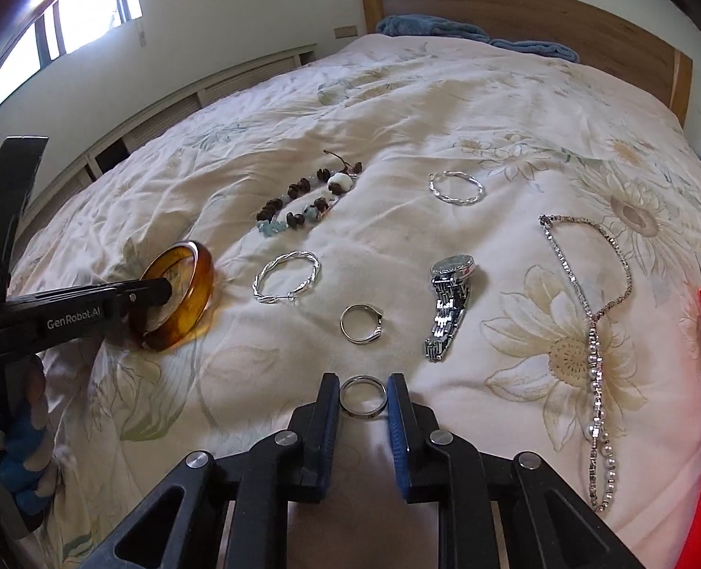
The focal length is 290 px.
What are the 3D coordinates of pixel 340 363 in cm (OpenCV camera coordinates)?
(-0.5, 3.4, 12.3)

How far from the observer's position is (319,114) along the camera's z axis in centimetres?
33.1

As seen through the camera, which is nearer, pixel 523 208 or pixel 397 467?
pixel 397 467

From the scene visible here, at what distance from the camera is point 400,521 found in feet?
0.237

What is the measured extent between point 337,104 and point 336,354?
1.241 feet

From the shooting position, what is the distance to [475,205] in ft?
0.570

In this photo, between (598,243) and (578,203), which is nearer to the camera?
(598,243)

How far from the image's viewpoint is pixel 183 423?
10.5 cm

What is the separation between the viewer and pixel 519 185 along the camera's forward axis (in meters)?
0.174

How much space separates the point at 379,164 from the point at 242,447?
0.208 meters

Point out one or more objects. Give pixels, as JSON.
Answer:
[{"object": "plain silver ring", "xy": [363, 396]}, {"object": "silver necklace", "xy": [592, 336]}]

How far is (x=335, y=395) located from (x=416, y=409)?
2.9cm

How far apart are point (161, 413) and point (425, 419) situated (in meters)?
0.119

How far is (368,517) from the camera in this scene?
0.074 meters

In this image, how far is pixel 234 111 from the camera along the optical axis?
0.526 meters

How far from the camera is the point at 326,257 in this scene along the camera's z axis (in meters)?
0.160

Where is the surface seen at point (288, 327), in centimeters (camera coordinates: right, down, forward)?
(-2.9, 2.0, 13.4)

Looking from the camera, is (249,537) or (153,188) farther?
(153,188)
